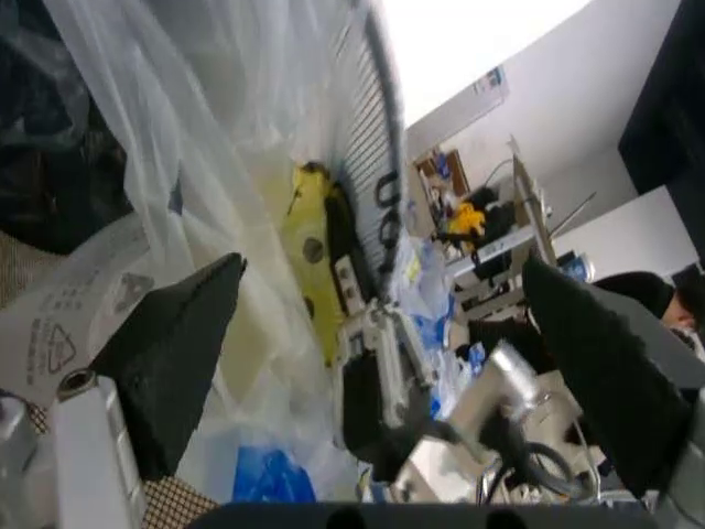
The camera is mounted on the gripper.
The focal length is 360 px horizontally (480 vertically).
A straight line from the surface at 356,396 to the surface at 377,83 would be 12.4 cm long.
The photo places the surface at 356,396 at a depth of 19.6 cm.
Between the surface at 377,83 and the surface at 424,374, the greater distance from the camera belongs to the surface at 424,374.
From the lens, the surface at 403,407 is about 18.8 cm away.
The depth of the surface at 390,411 is 18.1 cm.
The surface at 463,439 has a depth from the camera of 18.7 cm.
